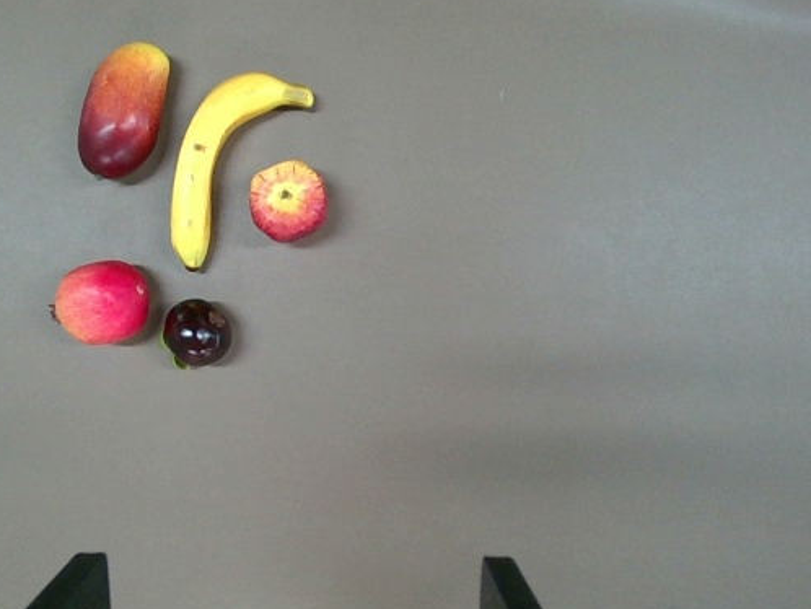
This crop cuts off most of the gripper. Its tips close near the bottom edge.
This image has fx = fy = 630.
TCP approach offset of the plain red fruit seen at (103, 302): 0.379m.
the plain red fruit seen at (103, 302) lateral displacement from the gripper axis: 0.187m left.
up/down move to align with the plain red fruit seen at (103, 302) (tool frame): 0.071m up.
